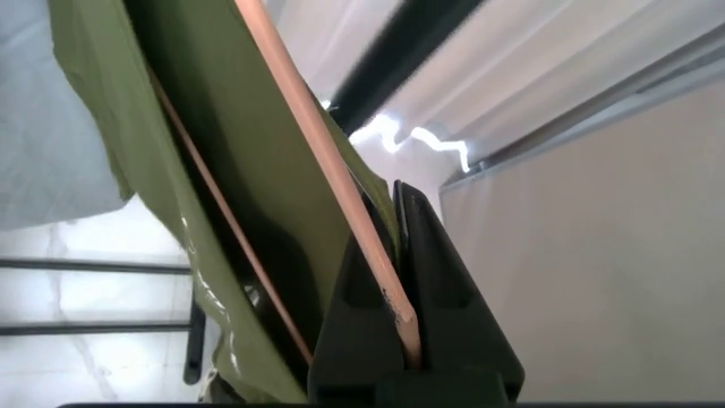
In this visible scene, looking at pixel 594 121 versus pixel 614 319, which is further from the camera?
pixel 594 121

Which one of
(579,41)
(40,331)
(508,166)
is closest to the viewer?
(40,331)

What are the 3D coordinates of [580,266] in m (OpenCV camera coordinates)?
(0.632, 0.187, 1.023)

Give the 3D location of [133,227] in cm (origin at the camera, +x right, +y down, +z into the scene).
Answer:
(-59.8, 7.0, 96.3)

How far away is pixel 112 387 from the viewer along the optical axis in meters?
0.841

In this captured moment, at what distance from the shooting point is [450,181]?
4.998 ft

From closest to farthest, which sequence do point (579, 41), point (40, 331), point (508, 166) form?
1. point (40, 331)
2. point (579, 41)
3. point (508, 166)

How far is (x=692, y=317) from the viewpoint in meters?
0.806

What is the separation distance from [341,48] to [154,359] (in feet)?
3.166

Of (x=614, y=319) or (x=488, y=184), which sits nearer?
(x=614, y=319)

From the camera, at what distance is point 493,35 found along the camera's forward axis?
1001 mm

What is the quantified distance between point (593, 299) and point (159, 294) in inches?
45.61

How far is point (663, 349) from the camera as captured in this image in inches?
33.11

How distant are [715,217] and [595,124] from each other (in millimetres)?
395

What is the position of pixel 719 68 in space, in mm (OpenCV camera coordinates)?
(865, -315, 856)

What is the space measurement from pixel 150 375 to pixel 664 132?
1.419 meters

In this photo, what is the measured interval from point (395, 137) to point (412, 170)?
150 millimetres

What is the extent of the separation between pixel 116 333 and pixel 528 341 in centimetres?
114.1

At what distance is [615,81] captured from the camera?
3.726 ft

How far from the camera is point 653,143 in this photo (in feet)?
3.029

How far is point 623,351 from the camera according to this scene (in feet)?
2.968

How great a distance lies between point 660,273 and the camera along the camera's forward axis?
86.6cm
